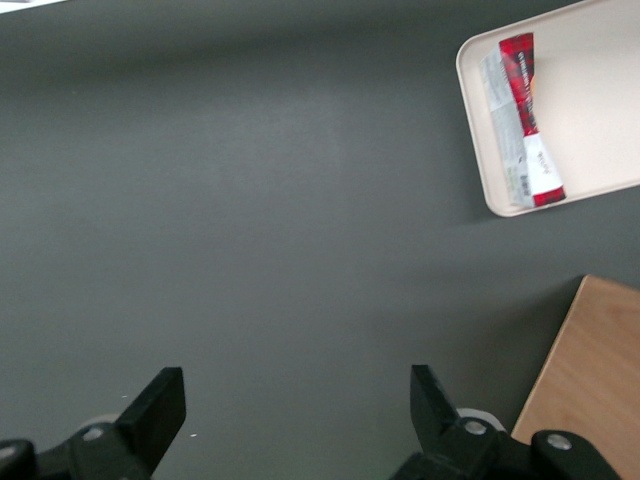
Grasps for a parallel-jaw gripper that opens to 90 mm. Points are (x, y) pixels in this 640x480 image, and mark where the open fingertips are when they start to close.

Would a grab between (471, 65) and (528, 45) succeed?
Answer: No

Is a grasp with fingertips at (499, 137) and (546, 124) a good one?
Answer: Yes

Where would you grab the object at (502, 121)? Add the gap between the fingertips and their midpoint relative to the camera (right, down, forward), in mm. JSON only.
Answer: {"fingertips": [[500, 162], [555, 143]], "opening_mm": 71, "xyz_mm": [266, -120, 502]}

